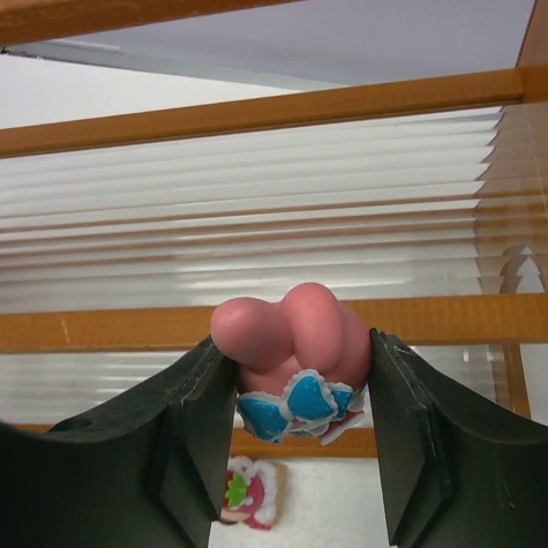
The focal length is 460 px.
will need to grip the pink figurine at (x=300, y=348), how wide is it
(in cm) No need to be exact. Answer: 4 cm
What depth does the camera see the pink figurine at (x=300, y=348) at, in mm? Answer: 116 mm
